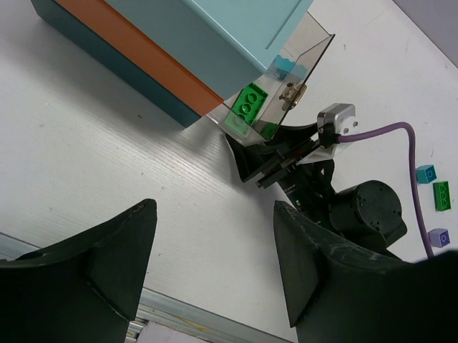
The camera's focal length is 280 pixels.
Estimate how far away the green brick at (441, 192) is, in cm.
62.0
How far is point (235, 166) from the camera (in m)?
0.44
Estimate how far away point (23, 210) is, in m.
0.34
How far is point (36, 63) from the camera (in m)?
0.35
